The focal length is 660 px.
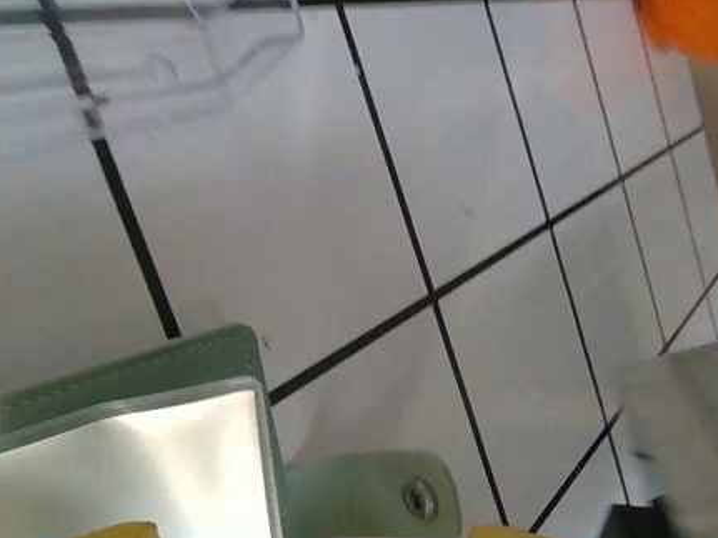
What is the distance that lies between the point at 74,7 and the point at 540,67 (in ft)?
0.76

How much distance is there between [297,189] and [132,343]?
0.07 m

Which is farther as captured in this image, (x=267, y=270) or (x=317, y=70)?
(x=317, y=70)

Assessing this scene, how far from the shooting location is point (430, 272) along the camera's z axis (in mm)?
227

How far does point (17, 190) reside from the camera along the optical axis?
0.415 feet

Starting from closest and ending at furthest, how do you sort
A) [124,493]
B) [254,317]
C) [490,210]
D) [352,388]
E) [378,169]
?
[124,493] < [254,317] < [352,388] < [378,169] < [490,210]

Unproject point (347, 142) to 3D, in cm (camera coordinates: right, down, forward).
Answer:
(-0.4, -3.9, 20.6)

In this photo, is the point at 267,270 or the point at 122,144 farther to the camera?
the point at 267,270

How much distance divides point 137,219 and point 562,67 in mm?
258

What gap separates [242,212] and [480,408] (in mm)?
118

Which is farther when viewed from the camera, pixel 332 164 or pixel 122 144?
pixel 332 164

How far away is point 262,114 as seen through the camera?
0.18 m

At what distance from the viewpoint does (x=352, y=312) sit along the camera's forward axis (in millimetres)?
194

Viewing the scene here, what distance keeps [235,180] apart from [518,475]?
157 mm

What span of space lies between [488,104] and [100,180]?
0.18m

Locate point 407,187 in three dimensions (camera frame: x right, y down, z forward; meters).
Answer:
(0.016, -0.027, 0.225)

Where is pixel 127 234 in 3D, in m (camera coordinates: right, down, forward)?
(-0.051, -0.008, 0.143)

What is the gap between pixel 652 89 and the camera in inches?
17.31

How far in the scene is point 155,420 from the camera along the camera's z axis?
0.12m

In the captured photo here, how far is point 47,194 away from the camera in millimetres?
131

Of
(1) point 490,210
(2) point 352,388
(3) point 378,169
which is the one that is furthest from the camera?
(1) point 490,210

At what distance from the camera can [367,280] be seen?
7.93 inches

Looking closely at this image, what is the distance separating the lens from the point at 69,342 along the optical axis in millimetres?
129
